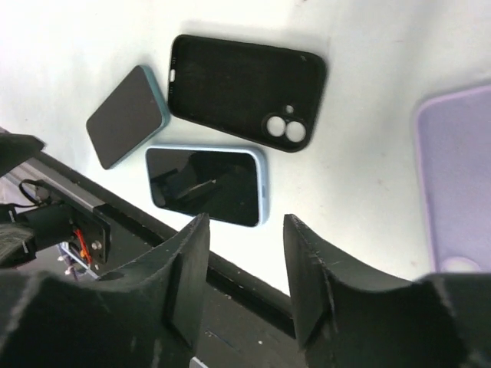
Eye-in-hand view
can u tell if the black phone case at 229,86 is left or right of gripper Left
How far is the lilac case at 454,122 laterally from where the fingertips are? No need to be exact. Right: 13 centimeters
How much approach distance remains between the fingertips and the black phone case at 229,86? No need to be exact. Around 15 centimeters
